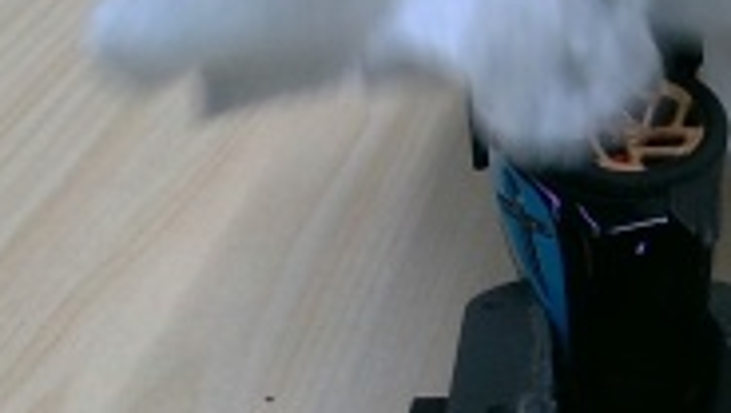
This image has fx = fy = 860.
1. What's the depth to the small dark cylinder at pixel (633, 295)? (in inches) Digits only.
3.3
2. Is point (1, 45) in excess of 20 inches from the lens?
No
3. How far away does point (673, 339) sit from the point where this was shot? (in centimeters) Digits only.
8.3
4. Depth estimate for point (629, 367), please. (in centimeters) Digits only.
8.4
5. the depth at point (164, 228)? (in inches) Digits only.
7.5
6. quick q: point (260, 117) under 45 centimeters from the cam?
Yes
